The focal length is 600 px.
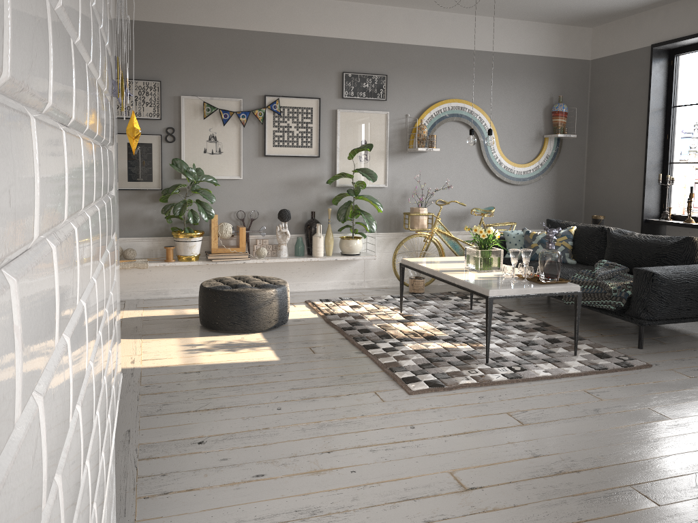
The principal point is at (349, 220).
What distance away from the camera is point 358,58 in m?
6.30

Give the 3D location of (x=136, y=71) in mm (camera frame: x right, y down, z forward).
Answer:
(-1983, -1395, 5633)

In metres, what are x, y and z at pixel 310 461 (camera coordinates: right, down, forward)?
(-0.17, 1.05, 2.62)

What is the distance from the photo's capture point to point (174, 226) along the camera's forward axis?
5.86 metres

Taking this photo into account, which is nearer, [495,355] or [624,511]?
[624,511]

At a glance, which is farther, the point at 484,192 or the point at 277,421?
the point at 484,192

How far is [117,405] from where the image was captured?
1700mm

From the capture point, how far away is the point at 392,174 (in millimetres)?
6530

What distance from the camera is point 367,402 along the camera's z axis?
10.8 ft

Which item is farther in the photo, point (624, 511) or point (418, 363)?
point (418, 363)

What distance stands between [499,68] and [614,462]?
5.04m

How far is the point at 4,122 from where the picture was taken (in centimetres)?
39

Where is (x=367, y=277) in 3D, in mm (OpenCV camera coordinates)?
(203, 620, 6534)

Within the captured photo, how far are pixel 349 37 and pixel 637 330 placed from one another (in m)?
3.89

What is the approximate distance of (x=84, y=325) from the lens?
858mm

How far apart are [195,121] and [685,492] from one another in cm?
487

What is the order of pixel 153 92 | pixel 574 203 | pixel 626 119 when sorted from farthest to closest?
pixel 574 203, pixel 626 119, pixel 153 92

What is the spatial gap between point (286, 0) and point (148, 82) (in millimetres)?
1590

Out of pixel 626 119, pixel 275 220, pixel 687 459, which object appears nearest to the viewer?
pixel 687 459

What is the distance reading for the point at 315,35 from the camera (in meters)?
6.14

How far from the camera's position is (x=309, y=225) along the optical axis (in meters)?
6.11

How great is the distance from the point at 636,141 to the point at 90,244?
6661 millimetres

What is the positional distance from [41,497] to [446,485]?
2.21m
